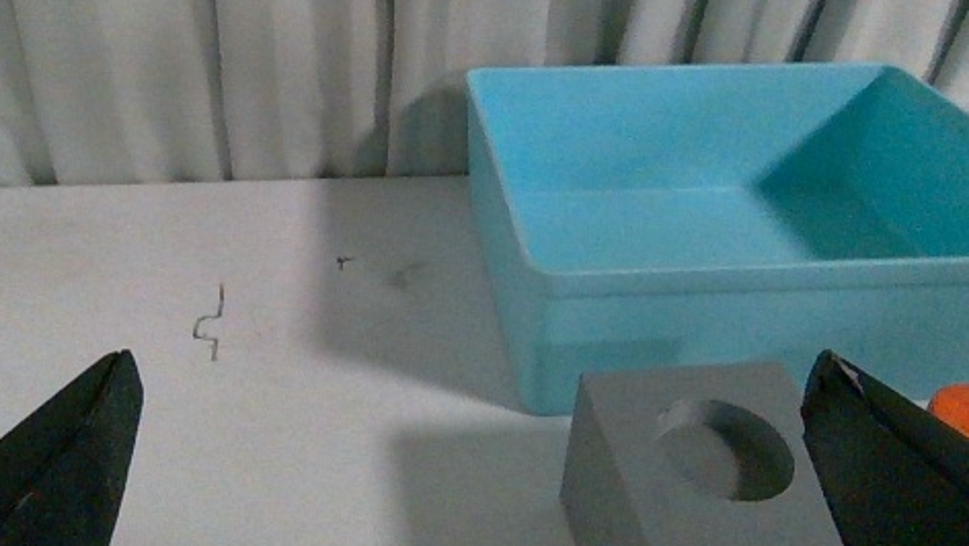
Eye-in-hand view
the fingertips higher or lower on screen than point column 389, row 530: higher
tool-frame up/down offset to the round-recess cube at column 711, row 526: down: 0.17m
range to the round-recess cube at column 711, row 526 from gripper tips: 0.23m
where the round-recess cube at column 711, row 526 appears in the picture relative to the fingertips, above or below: below
